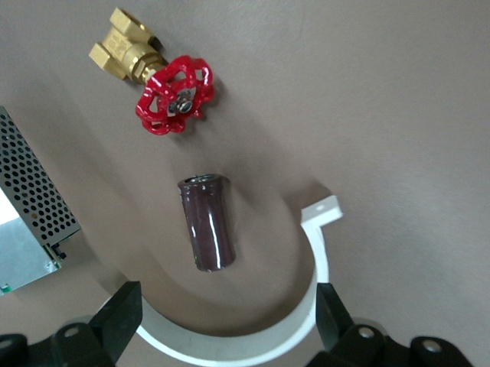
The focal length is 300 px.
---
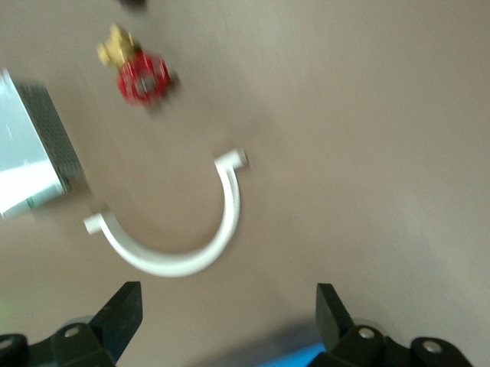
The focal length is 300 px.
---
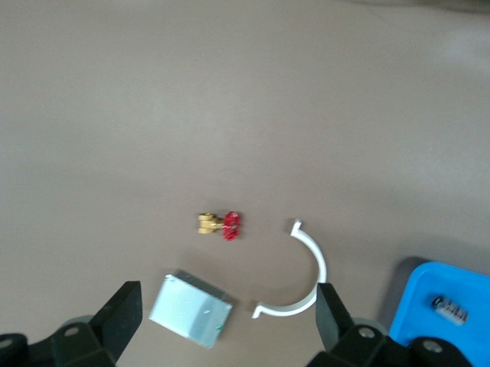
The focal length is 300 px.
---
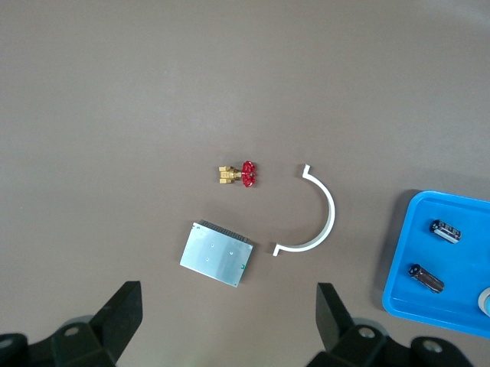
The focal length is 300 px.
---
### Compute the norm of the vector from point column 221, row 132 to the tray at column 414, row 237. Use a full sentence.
distance from point column 221, row 132 to the tray at column 414, row 237 is roughly 17.7 inches

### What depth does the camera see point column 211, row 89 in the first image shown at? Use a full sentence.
Seen from the camera, point column 211, row 89 in the first image shown lies at a depth of 7.1 inches.

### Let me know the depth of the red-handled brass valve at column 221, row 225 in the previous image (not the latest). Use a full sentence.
Measured from the camera, the red-handled brass valve at column 221, row 225 in the previous image (not the latest) is 20.9 inches away.

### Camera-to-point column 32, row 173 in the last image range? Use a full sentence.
The distance between the camera and point column 32, row 173 in the last image comes out to 26.3 inches.

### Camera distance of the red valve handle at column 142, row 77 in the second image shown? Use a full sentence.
The distance between the lens and the red valve handle at column 142, row 77 in the second image shown is 10.7 inches.

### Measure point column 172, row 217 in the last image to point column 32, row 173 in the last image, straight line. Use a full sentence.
Measured in 3D, the distance from point column 172, row 217 in the last image to point column 32, row 173 in the last image is 13.4 inches.

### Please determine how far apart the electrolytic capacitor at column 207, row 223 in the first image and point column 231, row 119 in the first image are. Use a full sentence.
The electrolytic capacitor at column 207, row 223 in the first image and point column 231, row 119 in the first image sit about 2.8 inches from each other.

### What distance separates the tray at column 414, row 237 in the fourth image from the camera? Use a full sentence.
The distance between the camera and the tray at column 414, row 237 in the fourth image comes out to 23.6 inches.

